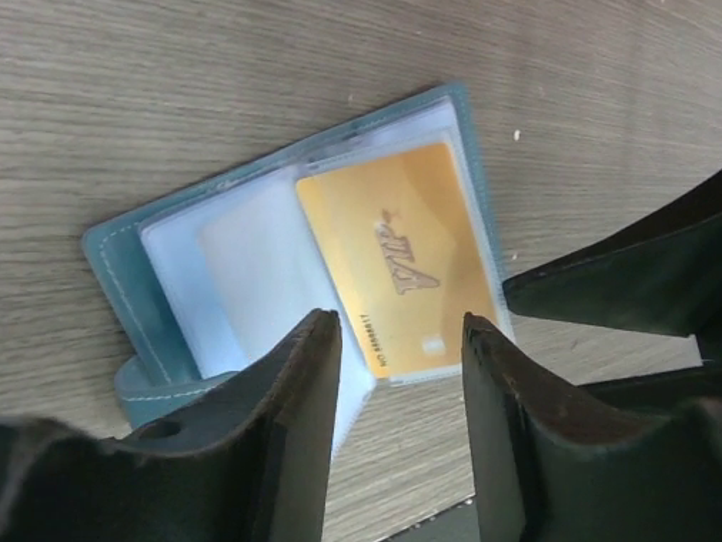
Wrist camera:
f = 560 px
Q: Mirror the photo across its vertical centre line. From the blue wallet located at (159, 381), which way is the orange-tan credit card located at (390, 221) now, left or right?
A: left
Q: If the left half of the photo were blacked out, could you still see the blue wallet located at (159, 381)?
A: no
